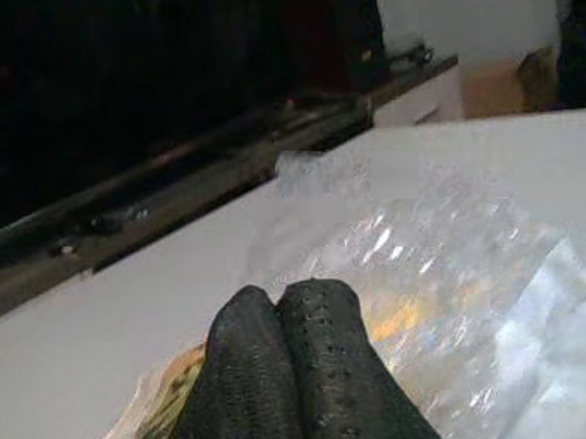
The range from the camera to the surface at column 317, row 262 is 13.8 centimetres.
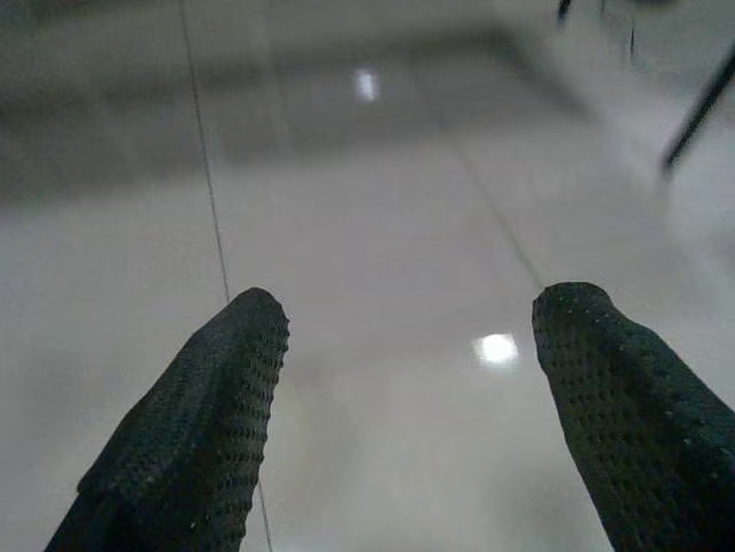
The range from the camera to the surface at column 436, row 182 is 97.0 centimetres.
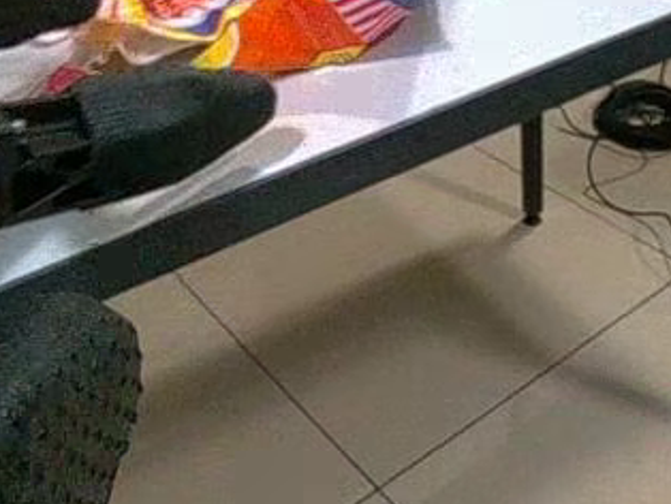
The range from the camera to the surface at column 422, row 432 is 99.7 centimetres.
